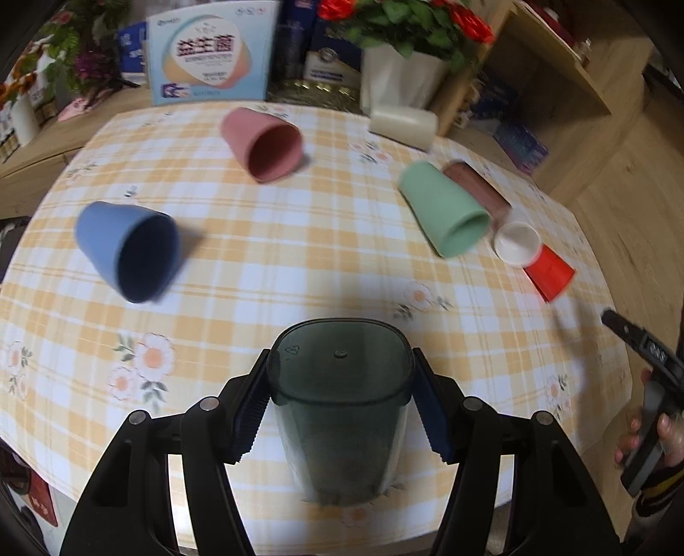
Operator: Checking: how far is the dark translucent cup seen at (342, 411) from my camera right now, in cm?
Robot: 8cm
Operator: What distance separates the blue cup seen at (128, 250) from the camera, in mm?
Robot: 153mm
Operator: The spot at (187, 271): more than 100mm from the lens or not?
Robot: yep
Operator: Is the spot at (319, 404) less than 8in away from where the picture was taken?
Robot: yep
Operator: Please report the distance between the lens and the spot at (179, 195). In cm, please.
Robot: 23cm
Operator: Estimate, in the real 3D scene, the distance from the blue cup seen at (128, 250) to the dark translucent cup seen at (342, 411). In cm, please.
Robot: 19cm
